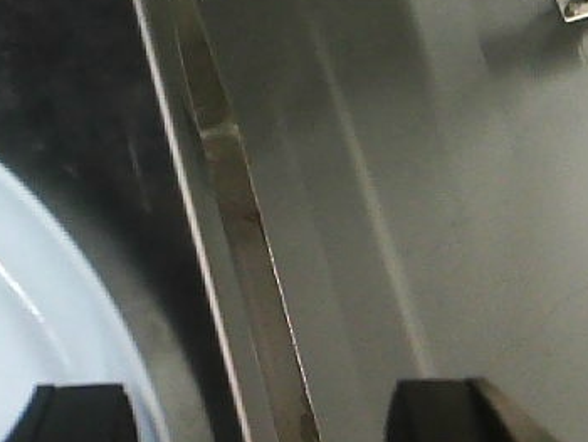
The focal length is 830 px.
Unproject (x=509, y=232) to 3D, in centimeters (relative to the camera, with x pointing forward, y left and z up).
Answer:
(95.0, -23.9, -1.3)

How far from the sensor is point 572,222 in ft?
3.108

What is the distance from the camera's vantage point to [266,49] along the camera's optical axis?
3.325ft

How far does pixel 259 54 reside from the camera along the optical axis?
101.3 centimetres

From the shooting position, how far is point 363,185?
3.191 ft

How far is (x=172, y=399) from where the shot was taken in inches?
5.56

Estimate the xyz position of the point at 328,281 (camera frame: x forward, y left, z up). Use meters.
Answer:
(0.955, -0.040, -0.069)

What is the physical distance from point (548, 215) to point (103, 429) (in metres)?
0.903

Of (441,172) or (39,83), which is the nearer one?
(39,83)

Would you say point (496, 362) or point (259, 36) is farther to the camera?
point (259, 36)

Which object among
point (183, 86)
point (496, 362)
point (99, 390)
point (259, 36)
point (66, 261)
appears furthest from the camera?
point (259, 36)

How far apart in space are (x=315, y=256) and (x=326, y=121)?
0.526 ft

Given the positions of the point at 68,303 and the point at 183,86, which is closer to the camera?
the point at 68,303

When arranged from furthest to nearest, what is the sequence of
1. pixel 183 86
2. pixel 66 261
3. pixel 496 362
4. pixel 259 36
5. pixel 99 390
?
pixel 259 36
pixel 496 362
pixel 183 86
pixel 66 261
pixel 99 390

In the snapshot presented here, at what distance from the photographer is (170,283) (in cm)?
14.6

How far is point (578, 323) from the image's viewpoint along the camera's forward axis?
92.7cm

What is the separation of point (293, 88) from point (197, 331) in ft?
2.872

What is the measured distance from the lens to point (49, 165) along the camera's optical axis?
0.150 metres

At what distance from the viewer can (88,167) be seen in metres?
0.150

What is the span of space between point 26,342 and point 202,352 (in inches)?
1.22

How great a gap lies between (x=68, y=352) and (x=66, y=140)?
3.8 cm

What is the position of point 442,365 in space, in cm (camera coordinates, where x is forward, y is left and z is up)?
(93.0, -16.2, -15.8)
